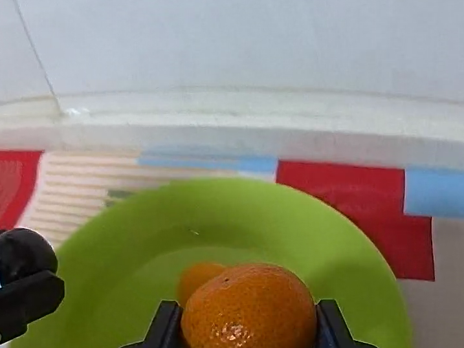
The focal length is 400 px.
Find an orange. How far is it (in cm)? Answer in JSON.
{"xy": [250, 323], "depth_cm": 9.6}
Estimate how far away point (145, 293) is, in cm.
22.4
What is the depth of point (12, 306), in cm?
12.2
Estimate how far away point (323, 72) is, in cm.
23.3
